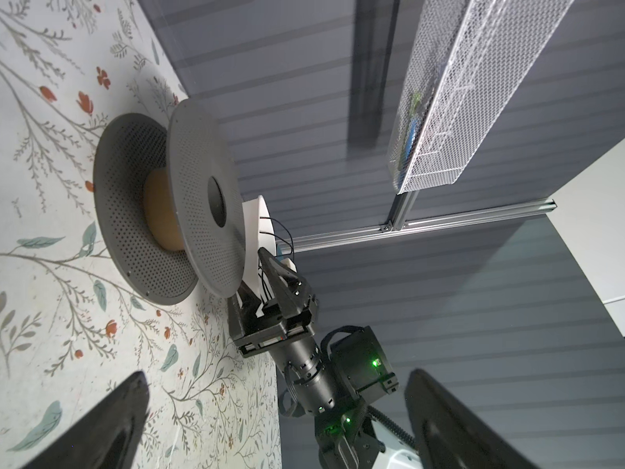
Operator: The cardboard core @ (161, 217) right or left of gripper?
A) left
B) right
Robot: A
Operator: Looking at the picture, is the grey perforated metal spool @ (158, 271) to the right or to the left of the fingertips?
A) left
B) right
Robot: A
